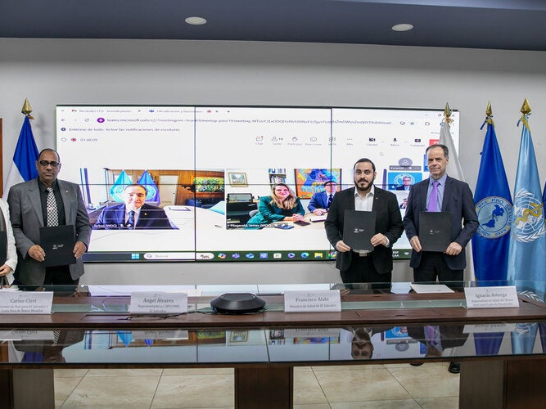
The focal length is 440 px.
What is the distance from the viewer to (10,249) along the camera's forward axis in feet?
9.19

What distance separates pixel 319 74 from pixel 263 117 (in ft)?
2.14

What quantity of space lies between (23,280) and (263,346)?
2362 millimetres

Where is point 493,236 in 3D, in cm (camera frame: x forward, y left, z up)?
(376, -191, -28)

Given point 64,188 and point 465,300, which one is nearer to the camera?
point 465,300

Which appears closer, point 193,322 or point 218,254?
point 193,322

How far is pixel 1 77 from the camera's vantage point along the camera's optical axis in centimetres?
387

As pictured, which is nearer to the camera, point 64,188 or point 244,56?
point 64,188

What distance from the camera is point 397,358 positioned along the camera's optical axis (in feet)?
4.09

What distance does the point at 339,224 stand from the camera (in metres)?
3.19

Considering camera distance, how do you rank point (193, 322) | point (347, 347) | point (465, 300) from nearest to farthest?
point (347, 347), point (193, 322), point (465, 300)

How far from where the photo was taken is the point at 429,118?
401 centimetres

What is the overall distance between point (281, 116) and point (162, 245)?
61.9 inches

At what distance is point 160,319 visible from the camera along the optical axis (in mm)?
1608

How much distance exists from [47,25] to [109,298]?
2.71 metres

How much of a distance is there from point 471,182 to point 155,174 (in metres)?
2.97

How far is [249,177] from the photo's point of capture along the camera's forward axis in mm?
3912

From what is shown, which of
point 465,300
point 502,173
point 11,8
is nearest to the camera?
point 465,300

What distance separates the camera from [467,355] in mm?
1270

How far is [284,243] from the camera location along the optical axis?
3948mm

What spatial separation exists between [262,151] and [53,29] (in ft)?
6.60

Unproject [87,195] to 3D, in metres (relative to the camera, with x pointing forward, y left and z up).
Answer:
(3.82, 1.62, 0.08)

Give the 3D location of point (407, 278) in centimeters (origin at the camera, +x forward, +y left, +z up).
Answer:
(409, -126, -70)
